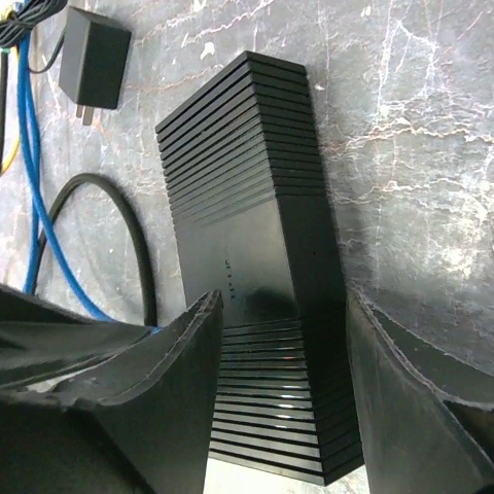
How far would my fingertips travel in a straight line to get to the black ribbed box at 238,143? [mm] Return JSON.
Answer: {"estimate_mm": 57}
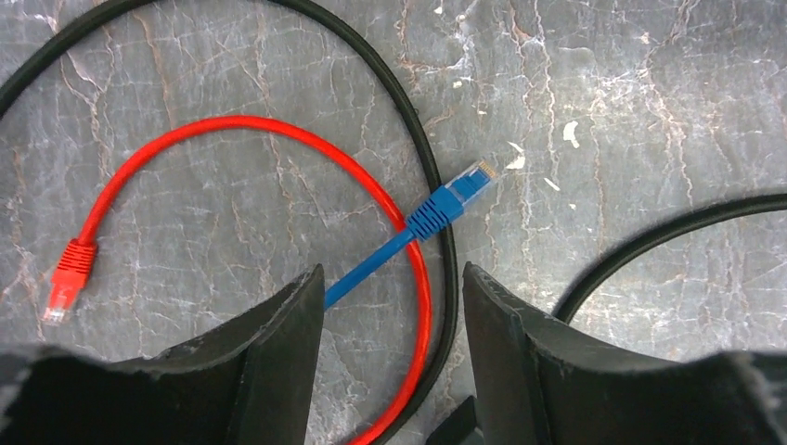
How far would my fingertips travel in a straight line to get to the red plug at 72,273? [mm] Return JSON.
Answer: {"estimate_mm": 160}
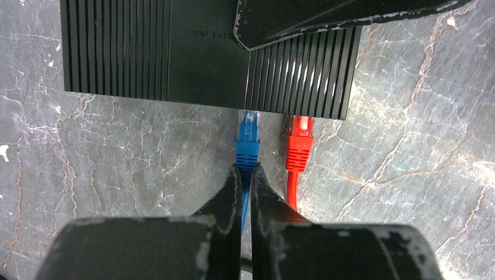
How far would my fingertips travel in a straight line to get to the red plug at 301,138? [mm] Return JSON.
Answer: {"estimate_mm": 37}
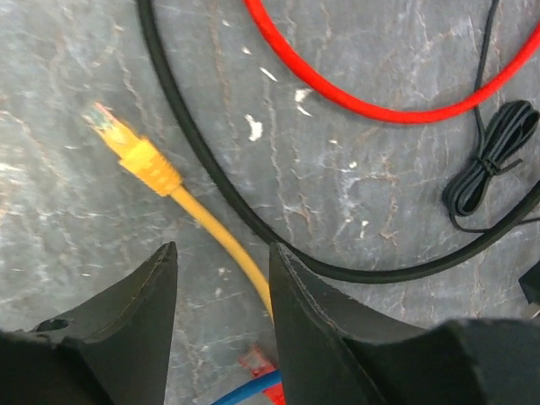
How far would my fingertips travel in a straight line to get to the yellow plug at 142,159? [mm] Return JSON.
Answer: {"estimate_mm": 46}
